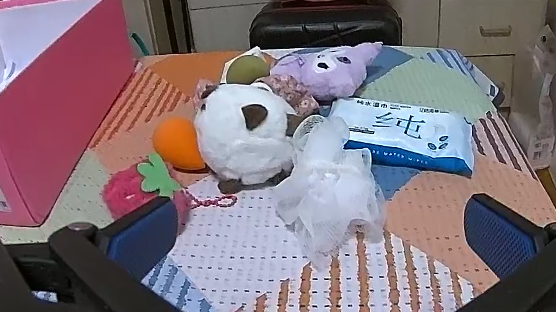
Sliding the white panda plush seen at <244, 126> straight sideways in the image until it meets the purple plush seen at <333, 73>, which direction would it travel: left or right?
A. left
B. right
B
Which way would a fan aimed from the purple plush seen at <333, 73> at the orange ball push the air, left or right as seen by the camera?
A. left
B. right
A
